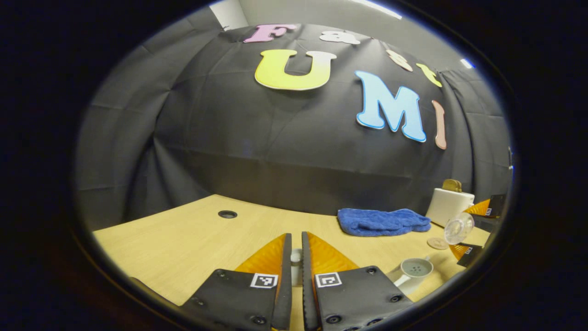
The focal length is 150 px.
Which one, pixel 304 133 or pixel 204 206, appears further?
pixel 304 133

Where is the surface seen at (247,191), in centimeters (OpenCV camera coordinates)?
(-17.0, 8.9, 51.9)

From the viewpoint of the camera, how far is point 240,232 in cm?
30.0

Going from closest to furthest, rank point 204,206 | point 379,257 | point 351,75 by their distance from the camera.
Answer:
point 379,257 → point 204,206 → point 351,75

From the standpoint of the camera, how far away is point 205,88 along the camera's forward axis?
476 millimetres

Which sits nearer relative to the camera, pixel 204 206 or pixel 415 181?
pixel 204 206

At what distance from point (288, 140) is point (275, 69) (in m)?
0.359

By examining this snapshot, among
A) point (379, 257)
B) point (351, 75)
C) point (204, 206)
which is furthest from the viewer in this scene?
point (351, 75)

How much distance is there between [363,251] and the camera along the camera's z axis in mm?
264

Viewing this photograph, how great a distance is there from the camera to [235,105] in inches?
18.96

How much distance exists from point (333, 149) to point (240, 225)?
1.301ft

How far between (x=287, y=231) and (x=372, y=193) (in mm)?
358

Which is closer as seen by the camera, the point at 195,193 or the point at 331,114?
the point at 331,114

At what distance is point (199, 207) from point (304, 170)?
0.379m

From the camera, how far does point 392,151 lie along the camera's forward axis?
47.7 centimetres

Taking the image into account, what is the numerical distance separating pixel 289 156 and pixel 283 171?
0.062 metres

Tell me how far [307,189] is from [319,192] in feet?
0.159

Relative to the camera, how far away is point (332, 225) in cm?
42.0

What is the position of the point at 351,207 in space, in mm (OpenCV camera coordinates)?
(218, 159, 506)

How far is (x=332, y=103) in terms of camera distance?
47.6 cm

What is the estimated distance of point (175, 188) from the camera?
51.8 cm

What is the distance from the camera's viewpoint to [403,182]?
1.593ft

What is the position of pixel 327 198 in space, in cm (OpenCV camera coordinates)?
(12.0, 11.6, 50.6)
